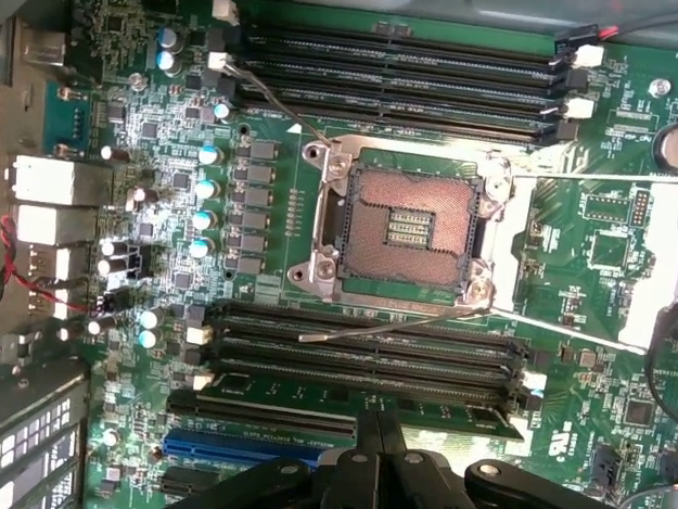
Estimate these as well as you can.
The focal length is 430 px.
Prompt: Can you tell how far the surface at (253, 331) is from the camera (millimeters)? Reply in plain English.
Response: 198 mm or so.

Prompt: Can you tell how far the surface at (469, 119) is from the camera (millimeters)? Reply in plain English.
Response: 187 mm or so.

Prompt: Can you tell how far the surface at (617, 292) is from the camera (millimeters)? Reply in plain English.
Response: 195 mm or so.

Prompt: Can you tell how far the surface at (163, 153) is from the camera (millimeters)? Reply in plain English.
Response: 196 mm or so.

Prompt: Can you tell how far the surface at (337, 420) is from the camera (millimeters)? Reply in plain English.
Response: 198 mm or so.

Prompt: Can you tell how far the surface at (397, 456) is from the camera (millimeters)? Reply in plain English.
Response: 109 mm or so.

